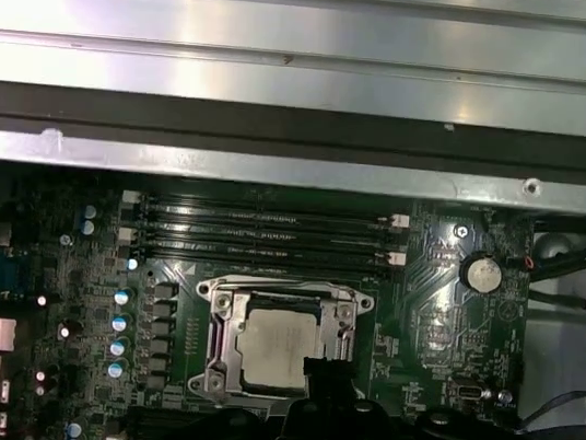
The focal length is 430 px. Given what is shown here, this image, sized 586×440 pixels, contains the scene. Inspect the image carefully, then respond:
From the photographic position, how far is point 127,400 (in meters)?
0.259

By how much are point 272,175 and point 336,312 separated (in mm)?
162

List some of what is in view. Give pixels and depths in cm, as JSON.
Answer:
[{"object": "cpu", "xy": [273, 352], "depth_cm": 24.9}, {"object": "round coin battery", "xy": [484, 274], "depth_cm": 24.9}]

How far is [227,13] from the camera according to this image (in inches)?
11.01

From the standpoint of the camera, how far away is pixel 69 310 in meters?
0.258

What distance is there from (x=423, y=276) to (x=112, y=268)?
0.606 feet

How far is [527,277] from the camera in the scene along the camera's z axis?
255 mm

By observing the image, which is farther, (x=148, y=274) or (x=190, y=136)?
(x=148, y=274)

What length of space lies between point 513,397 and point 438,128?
22.2 centimetres

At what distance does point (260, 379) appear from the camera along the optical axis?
0.250 metres

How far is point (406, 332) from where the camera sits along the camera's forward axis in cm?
25.6

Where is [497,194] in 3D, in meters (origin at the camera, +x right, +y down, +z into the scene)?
(0.050, -0.006, 0.104)

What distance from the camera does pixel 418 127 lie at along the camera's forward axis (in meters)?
0.103

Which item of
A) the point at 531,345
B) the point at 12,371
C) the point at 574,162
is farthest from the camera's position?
the point at 531,345

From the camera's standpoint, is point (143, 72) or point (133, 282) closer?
point (133, 282)

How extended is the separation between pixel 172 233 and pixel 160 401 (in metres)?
0.100

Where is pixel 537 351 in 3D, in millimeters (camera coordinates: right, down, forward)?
(155, 84, 270)

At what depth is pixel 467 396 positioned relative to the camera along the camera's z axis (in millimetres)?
247
